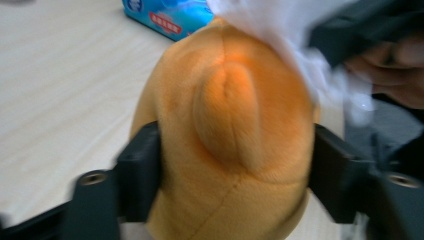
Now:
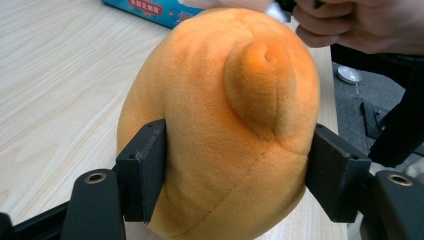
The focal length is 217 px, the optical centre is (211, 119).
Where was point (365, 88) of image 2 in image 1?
[379, 118]
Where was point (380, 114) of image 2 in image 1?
[391, 147]
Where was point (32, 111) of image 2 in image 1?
[43, 121]
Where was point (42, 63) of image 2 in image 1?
[60, 72]
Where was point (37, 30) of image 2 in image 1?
[61, 38]
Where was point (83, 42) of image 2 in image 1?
[102, 54]
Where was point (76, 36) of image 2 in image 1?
[96, 47]
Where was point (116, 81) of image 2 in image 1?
[127, 98]
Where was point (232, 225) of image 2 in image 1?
out of view
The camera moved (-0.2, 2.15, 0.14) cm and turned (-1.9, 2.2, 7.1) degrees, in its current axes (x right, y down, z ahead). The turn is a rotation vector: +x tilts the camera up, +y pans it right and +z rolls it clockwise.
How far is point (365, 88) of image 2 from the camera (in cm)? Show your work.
Match in image 1: (379, 118)
Lens distortion: small
Corrected for the turn = (379, 118) rotated by (1.9, -2.2, -7.1) degrees = (365, 91)
Disparity in y = 91 - 88 = 3 px, too small to triangulate
Depth by eye ≈ 140.0 cm
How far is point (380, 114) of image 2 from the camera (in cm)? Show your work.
Match in image 1: (391, 147)
Lens distortion: small
Corrected for the turn = (391, 147) rotated by (1.9, -2.2, -7.1) degrees = (379, 118)
Disparity in y = 118 - 114 = 4 px, too small to triangulate
Depth by eye ≈ 123.1 cm
